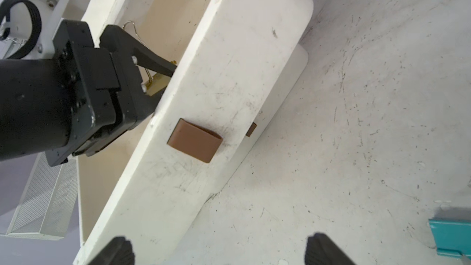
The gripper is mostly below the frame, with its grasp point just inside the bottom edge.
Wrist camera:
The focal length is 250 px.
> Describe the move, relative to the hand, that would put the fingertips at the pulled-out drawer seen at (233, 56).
The pulled-out drawer seen at (233, 56) is 1.1 centimetres right, 4.1 centimetres up and 10.5 centimetres forward.
